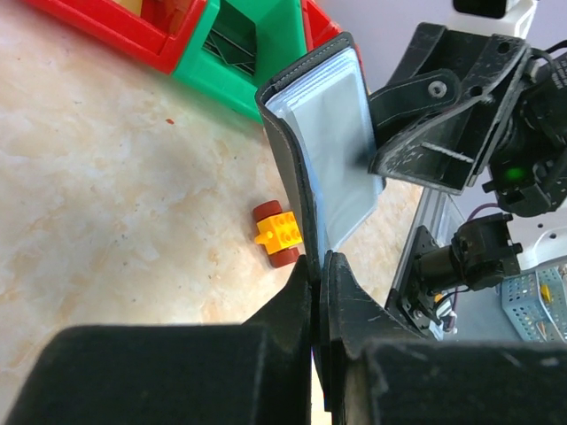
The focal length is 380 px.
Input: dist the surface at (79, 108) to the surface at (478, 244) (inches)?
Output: 18.2 in.
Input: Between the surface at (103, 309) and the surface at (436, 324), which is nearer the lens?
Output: The surface at (103, 309).
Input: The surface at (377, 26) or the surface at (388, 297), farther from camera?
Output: The surface at (377, 26).
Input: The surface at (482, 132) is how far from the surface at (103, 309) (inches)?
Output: 10.5 in.
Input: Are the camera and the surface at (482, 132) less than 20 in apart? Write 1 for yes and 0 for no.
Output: 1
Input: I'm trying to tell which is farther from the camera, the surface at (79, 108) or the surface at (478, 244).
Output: The surface at (478, 244).
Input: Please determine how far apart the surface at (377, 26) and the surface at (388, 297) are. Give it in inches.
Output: 20.0 in.
